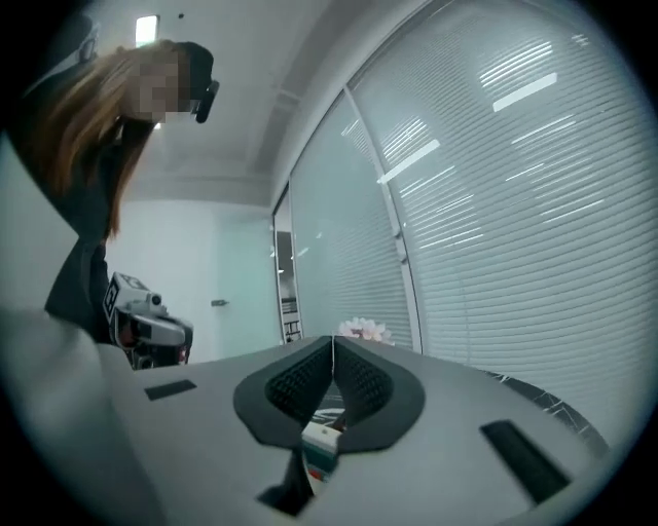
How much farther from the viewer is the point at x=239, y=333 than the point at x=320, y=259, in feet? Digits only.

2.2

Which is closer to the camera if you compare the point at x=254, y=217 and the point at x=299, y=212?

point at x=299, y=212

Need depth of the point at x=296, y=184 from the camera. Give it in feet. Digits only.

4.8

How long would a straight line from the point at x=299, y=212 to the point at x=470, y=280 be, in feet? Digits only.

4.4

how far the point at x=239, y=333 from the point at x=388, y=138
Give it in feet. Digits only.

7.9

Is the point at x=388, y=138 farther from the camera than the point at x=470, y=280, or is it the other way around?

point at x=388, y=138

